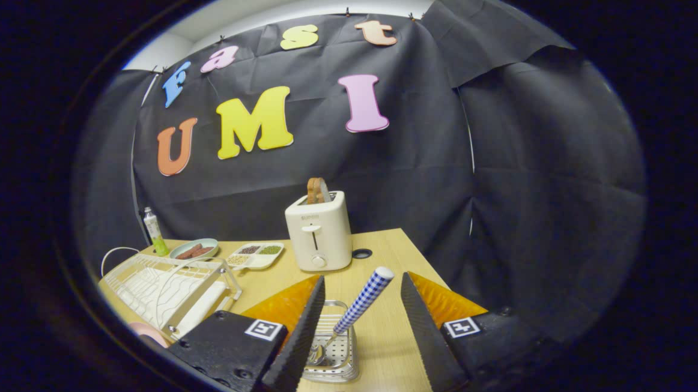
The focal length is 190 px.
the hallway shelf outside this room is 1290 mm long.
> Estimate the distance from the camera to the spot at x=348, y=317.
0.110 m.
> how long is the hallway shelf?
1290 mm
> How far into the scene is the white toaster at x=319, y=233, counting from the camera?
0.377 m.
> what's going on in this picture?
a two-fingered gripper is reaching toward a blue and white checkered handle over a wooden table with a white toaster and a few dishes, in front of a black curtain with colorful letters.
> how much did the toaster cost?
i can't tell what it cost from the photo.
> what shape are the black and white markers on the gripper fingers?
they're square.
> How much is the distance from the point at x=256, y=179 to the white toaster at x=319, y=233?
0.443 m.
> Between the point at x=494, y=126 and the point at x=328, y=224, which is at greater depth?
The point at x=494, y=126.
